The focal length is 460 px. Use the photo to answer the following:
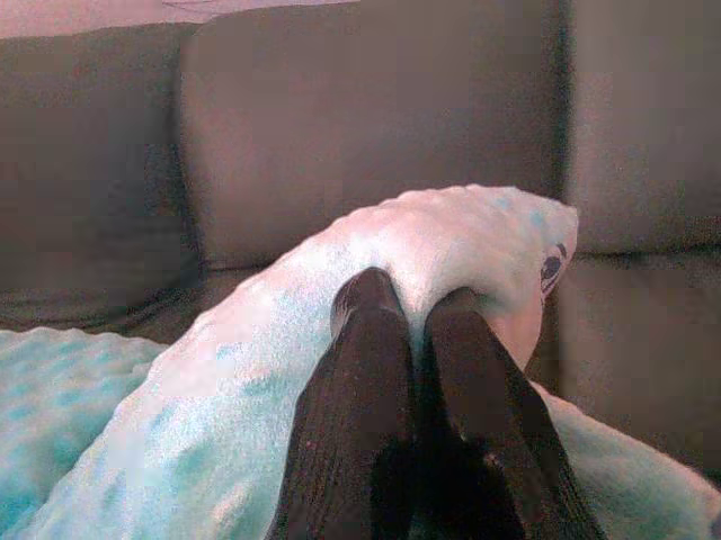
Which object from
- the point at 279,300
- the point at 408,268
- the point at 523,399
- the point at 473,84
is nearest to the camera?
the point at 523,399

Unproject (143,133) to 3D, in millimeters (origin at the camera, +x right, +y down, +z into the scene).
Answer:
(-312, -191, 645)

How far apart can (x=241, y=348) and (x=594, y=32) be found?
58.2 centimetres

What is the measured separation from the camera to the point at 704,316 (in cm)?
53.5

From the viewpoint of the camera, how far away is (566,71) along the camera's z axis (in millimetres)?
536

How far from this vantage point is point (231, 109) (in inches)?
23.87

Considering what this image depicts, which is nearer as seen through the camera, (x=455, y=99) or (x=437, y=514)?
(x=437, y=514)

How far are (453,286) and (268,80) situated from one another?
566mm

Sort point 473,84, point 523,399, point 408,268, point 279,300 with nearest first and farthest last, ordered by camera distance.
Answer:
point 523,399, point 408,268, point 279,300, point 473,84

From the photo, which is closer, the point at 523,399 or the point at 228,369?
the point at 523,399

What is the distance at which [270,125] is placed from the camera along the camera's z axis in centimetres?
59.0

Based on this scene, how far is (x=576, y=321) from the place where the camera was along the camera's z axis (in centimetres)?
58.6

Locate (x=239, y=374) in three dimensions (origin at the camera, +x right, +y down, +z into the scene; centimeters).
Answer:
(-2.6, 2.3, 9.7)

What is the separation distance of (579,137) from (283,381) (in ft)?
1.813

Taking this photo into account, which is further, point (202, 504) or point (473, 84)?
point (473, 84)

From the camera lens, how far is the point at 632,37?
19.84 inches

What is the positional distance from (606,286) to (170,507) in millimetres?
602

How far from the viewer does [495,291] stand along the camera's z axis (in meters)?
0.107

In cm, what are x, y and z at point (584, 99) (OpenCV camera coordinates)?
(25.6, -19.6, 53.1)

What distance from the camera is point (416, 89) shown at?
1.780 ft

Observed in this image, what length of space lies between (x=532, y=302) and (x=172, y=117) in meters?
0.652

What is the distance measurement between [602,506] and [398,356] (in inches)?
1.67

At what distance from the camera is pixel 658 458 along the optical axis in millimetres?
82
